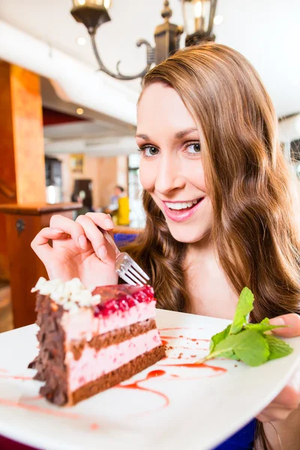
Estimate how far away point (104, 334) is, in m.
0.365
